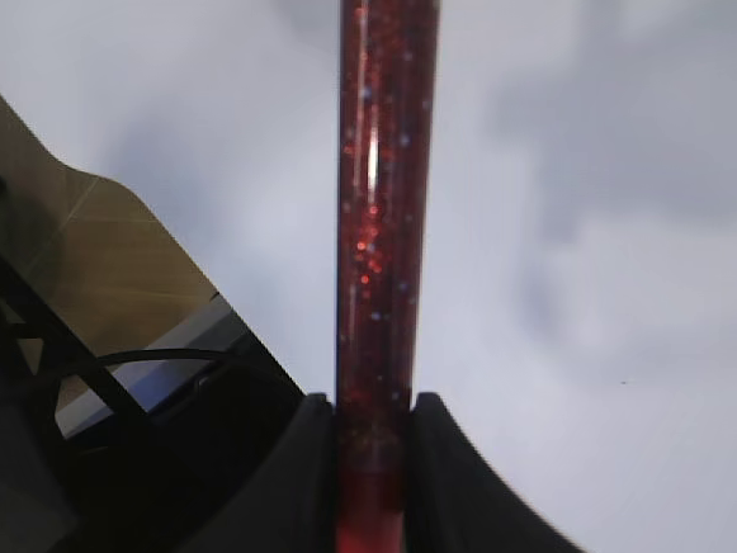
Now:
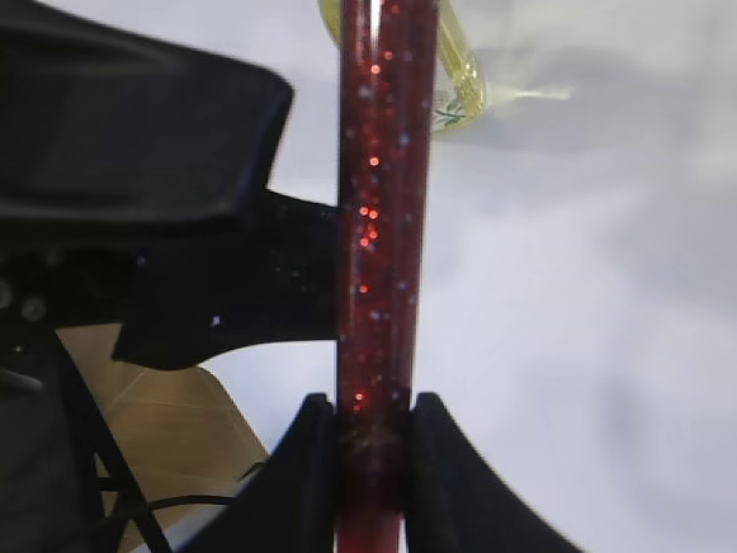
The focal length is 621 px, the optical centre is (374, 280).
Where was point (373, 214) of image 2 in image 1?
moved
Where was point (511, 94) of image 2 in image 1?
out of view
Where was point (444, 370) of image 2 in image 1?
[458, 162]
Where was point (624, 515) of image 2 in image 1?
[726, 351]
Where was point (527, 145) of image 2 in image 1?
out of view
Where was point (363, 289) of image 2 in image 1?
moved
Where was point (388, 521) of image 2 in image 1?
on the gripper
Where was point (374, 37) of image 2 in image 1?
moved
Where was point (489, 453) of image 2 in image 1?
[526, 276]
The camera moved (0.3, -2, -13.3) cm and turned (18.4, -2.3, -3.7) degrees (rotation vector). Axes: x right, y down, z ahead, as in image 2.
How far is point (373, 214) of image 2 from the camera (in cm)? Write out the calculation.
In image 1: it moved, so can't triangulate
Depth by eye ≈ 9.3 cm
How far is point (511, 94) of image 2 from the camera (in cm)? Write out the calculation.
In image 1: out of view, so can't triangulate
Depth by eye ≈ 42.4 cm
